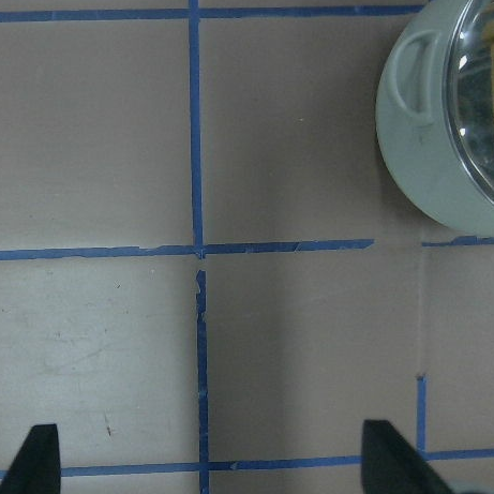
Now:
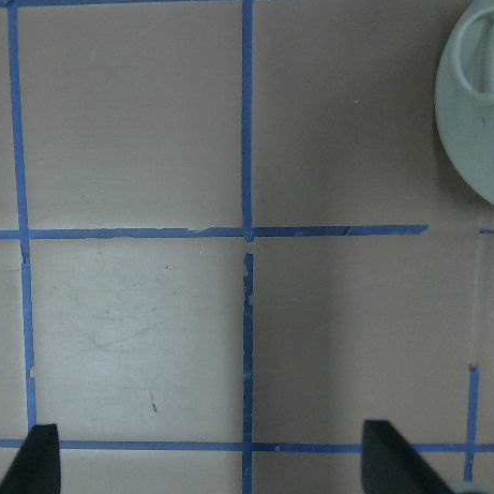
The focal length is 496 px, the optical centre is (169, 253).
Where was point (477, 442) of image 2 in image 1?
[426, 450]
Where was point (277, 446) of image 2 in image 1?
[233, 464]
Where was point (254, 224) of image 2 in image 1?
[205, 241]
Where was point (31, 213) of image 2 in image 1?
out of view
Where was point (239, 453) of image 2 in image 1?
[196, 474]
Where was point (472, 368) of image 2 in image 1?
[419, 377]
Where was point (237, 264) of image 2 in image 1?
[189, 281]
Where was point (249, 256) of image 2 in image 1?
[201, 274]
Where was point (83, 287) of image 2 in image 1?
[32, 309]
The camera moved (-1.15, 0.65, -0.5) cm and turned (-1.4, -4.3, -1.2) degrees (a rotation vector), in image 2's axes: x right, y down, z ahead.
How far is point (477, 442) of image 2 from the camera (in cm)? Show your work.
In image 1: (426, 450)
Lens distortion: small
With the camera's turn undone = (426, 450) rotated by (1.4, 4.3, 1.2) degrees = (468, 450)
Shift in x = 468 - 477 = -9 px, too small to triangulate
Depth by eye ≈ 53.5 cm
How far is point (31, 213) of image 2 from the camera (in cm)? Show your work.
In image 1: out of view, so can't triangulate
Depth by eye ≈ 52.9 cm
